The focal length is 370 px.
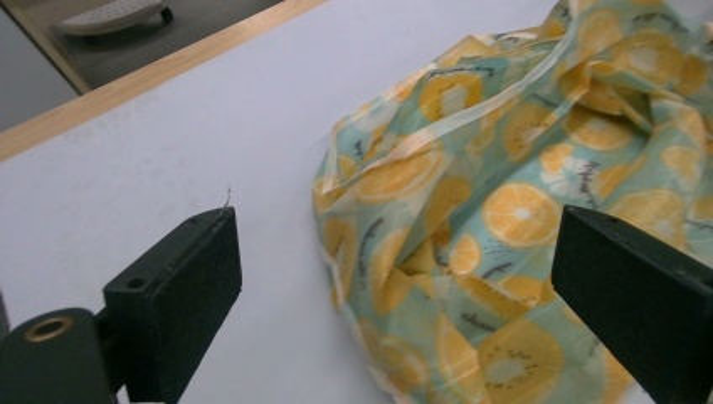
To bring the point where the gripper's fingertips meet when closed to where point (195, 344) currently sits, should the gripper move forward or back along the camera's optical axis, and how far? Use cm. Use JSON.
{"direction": "back", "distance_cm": 3.9}

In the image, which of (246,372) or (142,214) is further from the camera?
(142,214)

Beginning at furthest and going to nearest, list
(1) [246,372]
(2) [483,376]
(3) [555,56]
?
(3) [555,56] → (1) [246,372] → (2) [483,376]

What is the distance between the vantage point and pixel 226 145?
11.90 inches

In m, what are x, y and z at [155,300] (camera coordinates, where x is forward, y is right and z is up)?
(0.061, -0.034, -0.017)

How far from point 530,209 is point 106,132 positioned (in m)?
0.356

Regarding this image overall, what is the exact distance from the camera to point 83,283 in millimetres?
239

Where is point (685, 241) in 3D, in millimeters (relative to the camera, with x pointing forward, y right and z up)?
(182, 165, -20)

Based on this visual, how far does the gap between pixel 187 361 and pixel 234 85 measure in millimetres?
322

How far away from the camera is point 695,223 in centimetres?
19.4

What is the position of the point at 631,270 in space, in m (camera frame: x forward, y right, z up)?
(0.071, 0.054, -0.013)

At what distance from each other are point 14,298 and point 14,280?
0.015m

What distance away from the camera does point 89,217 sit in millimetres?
270

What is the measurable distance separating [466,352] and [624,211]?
0.356ft

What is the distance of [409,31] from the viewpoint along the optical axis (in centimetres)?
37.9

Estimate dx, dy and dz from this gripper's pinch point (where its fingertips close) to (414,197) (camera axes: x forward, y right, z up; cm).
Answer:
(5.6, 1.7, 0.9)

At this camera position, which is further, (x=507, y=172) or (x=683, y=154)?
(x=507, y=172)

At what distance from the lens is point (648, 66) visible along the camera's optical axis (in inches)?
10.29

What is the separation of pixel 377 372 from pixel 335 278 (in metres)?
0.053

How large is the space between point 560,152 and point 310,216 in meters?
0.191

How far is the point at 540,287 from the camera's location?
212 millimetres

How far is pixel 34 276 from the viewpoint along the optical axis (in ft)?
0.806

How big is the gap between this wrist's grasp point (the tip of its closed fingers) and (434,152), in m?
0.079

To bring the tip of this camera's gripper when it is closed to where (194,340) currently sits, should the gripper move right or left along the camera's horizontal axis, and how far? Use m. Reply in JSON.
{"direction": "left", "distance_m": 0.043}

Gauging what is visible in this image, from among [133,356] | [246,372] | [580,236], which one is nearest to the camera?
[133,356]

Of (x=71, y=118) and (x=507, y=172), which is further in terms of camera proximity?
(x=71, y=118)

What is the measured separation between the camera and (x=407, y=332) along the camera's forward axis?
15.7 cm
